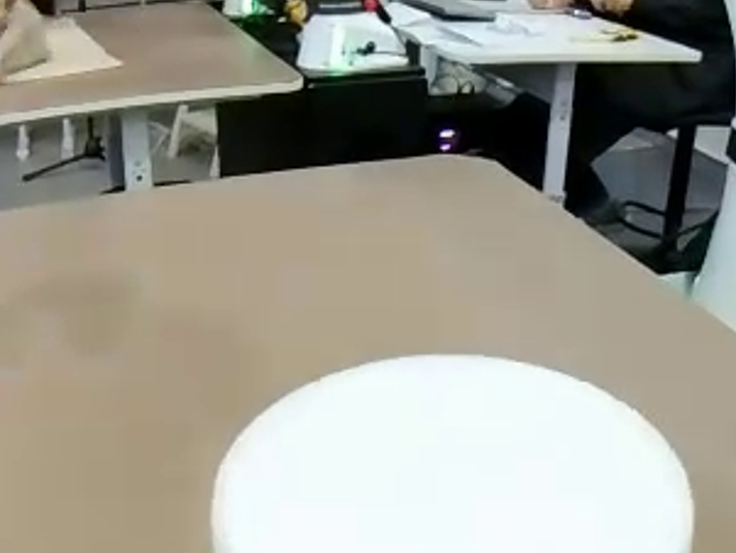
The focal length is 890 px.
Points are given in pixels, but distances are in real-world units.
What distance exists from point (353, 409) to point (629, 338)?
39.0 centimetres

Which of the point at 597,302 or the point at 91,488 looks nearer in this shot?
the point at 91,488

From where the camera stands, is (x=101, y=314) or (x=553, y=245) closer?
(x=101, y=314)

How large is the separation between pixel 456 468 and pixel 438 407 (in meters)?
0.012

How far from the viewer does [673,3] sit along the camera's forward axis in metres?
2.082

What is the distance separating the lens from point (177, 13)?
2310 millimetres

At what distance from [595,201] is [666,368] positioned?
2445 millimetres

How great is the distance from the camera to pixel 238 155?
71.32 inches

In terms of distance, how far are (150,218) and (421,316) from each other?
247mm

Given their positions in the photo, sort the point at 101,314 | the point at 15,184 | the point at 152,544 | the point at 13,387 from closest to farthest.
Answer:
the point at 152,544 < the point at 13,387 < the point at 101,314 < the point at 15,184

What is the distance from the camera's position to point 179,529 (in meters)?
0.333

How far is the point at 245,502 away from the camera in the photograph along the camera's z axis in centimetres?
8.5

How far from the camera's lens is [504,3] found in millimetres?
2241

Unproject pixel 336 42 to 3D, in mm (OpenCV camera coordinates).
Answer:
(-69, -446, 1666)

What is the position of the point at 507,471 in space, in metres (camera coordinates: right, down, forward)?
(0.014, 0.020, 0.090)

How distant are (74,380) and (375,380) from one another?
0.365m

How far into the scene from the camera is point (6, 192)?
3.141 metres

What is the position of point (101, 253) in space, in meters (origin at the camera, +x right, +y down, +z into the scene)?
(-0.180, -0.017, 0.582)

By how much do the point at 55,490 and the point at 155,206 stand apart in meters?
0.340

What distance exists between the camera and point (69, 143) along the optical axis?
11.478 feet

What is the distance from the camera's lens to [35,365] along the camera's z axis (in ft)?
1.476

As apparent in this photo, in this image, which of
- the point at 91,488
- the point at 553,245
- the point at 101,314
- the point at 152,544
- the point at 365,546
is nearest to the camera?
the point at 365,546
